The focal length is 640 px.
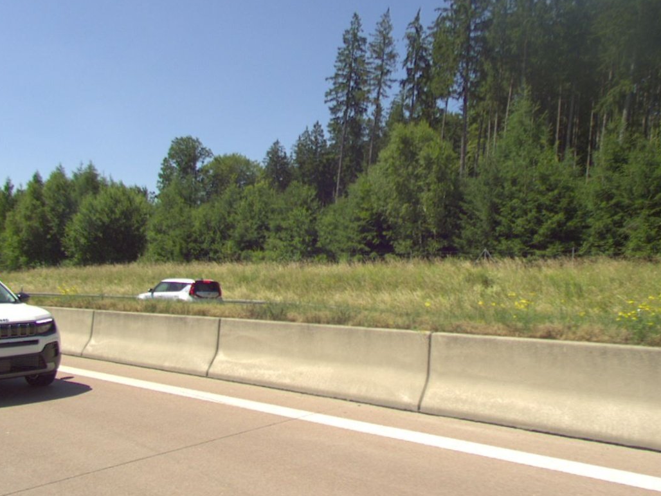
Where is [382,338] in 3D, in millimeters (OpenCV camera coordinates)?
(593, 1014, 7351)

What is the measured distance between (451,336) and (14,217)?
7826 centimetres

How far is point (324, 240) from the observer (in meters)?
54.5

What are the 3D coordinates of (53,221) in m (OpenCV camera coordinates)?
(-32.75, -2.98, 74.81)

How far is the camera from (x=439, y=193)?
42871mm

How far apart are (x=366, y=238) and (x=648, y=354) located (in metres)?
42.1

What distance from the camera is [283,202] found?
204ft

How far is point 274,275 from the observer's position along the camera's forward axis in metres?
43.1

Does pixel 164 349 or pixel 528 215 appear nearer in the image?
pixel 164 349

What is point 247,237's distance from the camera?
5838 cm

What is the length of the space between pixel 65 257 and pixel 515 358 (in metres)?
76.3

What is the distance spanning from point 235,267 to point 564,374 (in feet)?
152

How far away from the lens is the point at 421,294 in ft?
109

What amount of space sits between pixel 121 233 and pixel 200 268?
15.9 meters

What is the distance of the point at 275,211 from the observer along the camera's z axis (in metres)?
61.6

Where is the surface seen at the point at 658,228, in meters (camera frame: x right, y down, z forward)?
(18.04, -1.05, 35.99)

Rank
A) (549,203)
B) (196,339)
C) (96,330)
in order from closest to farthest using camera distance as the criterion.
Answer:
(196,339)
(96,330)
(549,203)

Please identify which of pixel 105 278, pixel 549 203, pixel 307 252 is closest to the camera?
pixel 549 203

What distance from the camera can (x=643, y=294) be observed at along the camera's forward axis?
2666 cm

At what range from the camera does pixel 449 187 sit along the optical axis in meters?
43.9

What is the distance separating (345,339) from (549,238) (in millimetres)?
33636

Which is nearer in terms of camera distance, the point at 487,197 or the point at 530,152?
the point at 487,197

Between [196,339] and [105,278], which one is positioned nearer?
[196,339]
